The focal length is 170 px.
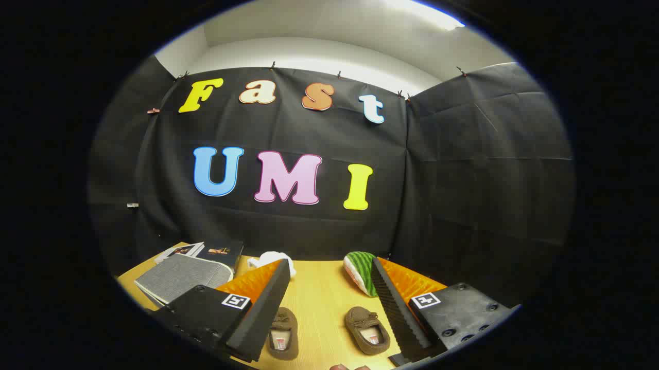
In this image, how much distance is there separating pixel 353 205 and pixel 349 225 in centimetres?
14.2

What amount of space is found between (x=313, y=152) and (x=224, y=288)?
0.933 m

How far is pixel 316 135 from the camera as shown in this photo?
3.109ft

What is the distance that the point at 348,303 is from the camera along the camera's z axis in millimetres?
442

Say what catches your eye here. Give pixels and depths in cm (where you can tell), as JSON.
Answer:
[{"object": "table", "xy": [321, 287], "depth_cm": 55.2}, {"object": "grey fabric storage box", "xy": [179, 277]}]

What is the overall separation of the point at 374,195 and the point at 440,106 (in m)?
0.841

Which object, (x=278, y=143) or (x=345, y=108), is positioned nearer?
(x=278, y=143)

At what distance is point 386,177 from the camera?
1.092 meters

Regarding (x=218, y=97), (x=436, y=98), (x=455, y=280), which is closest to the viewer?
(x=455, y=280)

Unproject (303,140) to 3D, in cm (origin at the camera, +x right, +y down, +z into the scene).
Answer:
(-18.1, -34.0, 92.6)

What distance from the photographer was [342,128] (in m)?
0.994

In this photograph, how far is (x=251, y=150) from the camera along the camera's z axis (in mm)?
840

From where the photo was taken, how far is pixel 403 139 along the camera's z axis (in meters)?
1.131

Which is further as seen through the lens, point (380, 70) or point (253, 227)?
point (380, 70)

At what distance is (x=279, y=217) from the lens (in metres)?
0.902

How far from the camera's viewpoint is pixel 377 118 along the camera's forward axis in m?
1.059

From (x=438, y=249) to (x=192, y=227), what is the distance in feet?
4.736

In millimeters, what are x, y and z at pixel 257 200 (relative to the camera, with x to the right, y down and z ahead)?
(-428, 53, 864)
